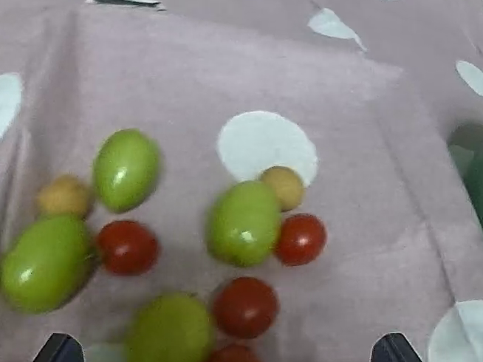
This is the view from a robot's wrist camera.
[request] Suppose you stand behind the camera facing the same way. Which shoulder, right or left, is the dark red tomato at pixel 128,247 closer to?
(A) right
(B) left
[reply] (B) left
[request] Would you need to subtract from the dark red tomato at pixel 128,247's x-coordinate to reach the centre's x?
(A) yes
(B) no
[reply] (B) no
